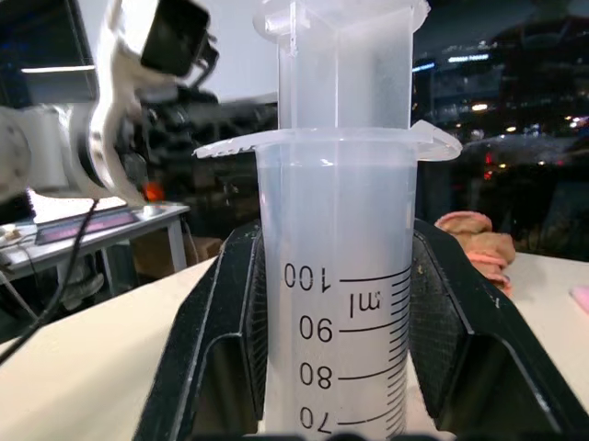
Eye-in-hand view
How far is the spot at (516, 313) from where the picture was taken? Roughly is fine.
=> Somewhere near 6 cm.
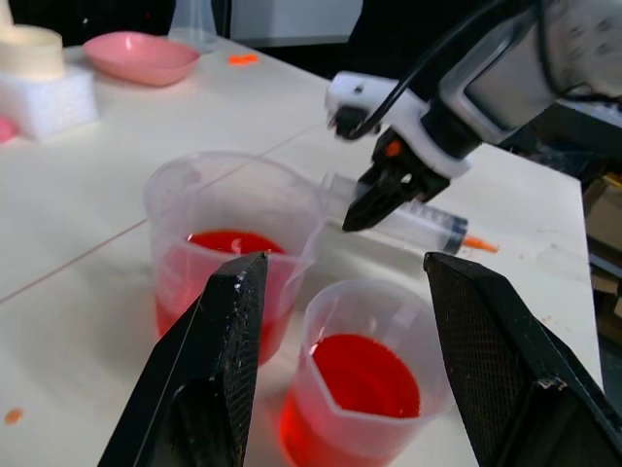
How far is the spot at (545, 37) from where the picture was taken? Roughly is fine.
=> Somewhere near 21 cm.
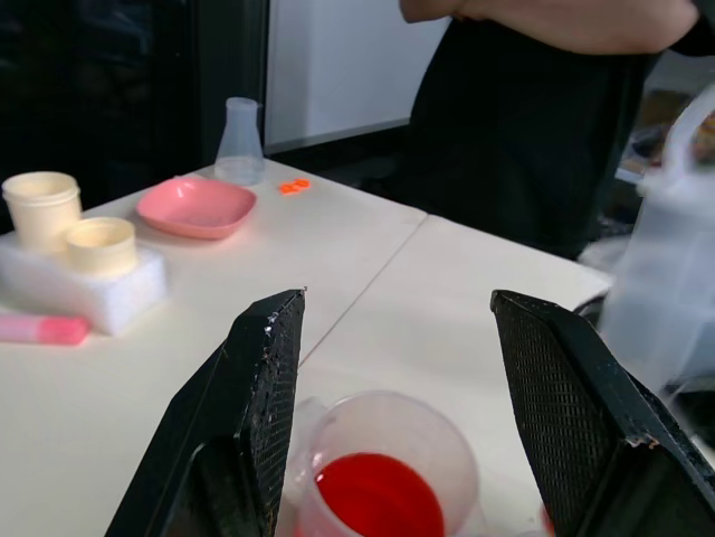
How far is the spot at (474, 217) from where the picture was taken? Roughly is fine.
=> Somewhere near 80 cm.
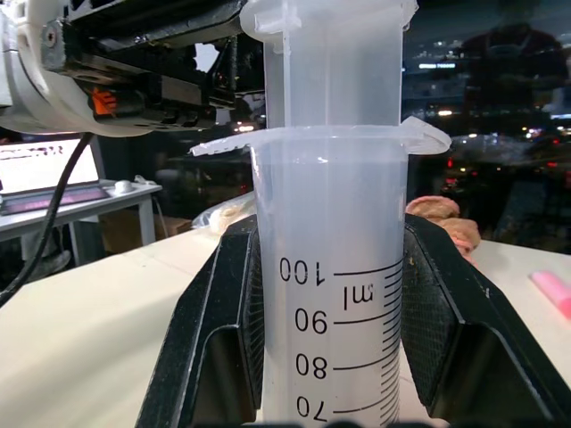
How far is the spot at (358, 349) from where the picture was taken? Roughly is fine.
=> Somewhere near 7 cm.
